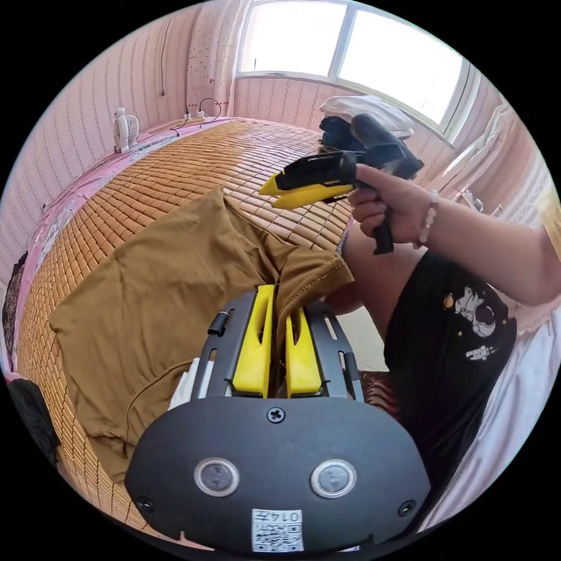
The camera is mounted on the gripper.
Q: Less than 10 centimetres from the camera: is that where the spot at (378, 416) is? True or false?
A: true
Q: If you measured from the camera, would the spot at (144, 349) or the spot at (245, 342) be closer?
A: The spot at (245, 342) is closer.
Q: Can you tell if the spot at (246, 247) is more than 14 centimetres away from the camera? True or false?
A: true
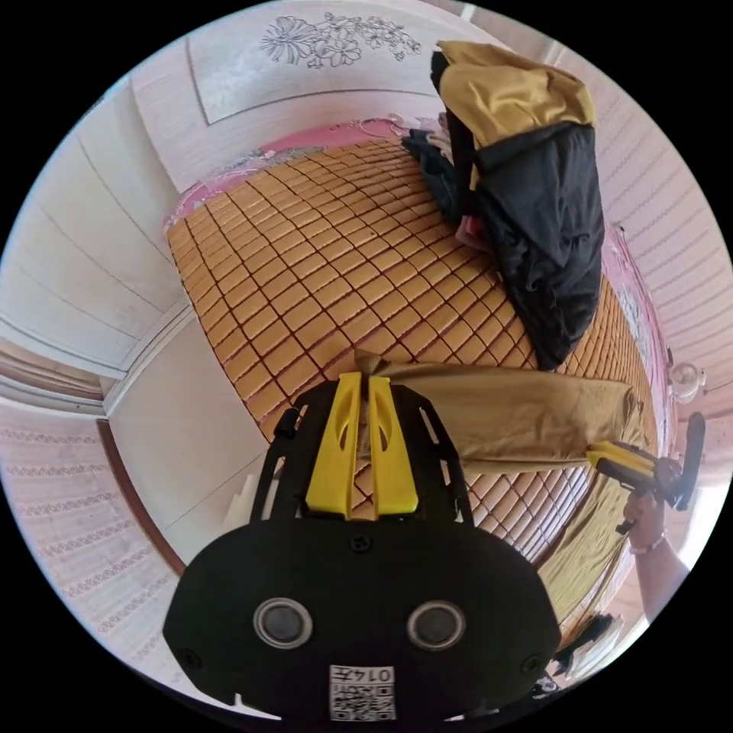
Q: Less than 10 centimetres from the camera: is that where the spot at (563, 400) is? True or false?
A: false
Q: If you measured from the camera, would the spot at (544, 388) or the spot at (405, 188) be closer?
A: The spot at (544, 388) is closer.
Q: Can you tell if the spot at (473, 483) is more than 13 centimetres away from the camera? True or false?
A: true
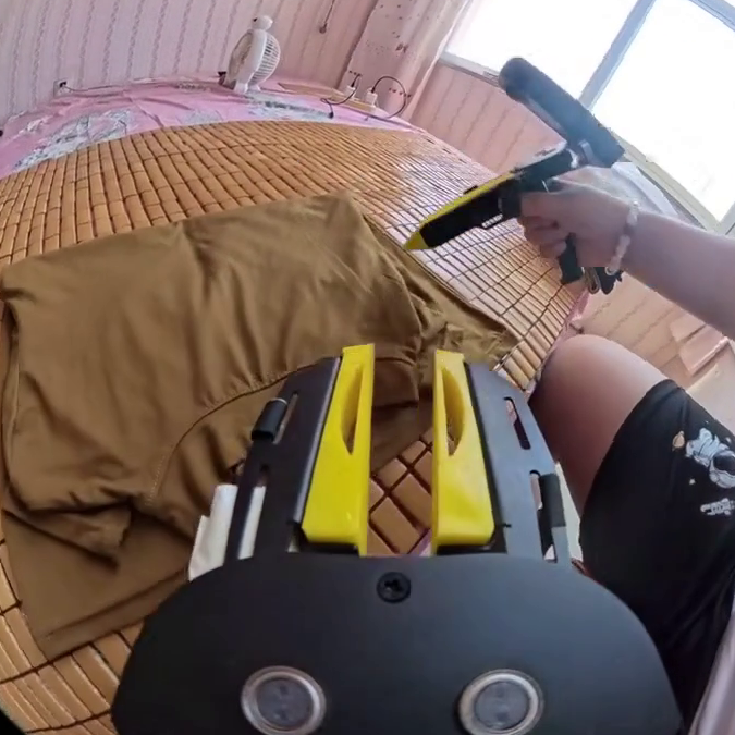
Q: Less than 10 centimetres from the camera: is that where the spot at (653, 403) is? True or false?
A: false
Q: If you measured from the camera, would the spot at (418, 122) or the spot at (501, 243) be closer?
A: The spot at (501, 243) is closer.
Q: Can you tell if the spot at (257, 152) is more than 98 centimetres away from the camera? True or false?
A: false
